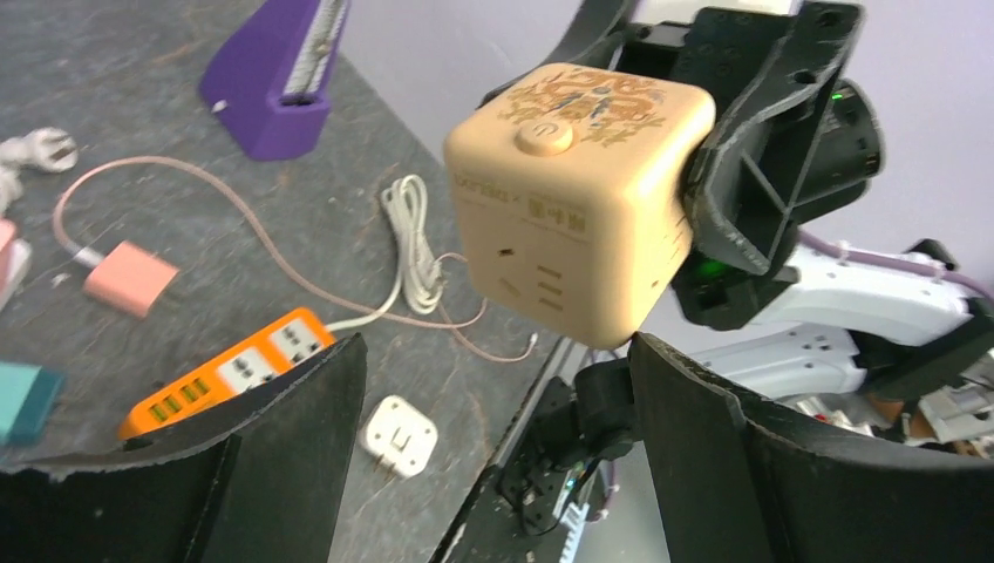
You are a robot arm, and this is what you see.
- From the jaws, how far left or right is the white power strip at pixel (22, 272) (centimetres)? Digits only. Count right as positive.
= -31.8
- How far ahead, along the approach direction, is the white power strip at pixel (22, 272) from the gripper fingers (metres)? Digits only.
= 0.139
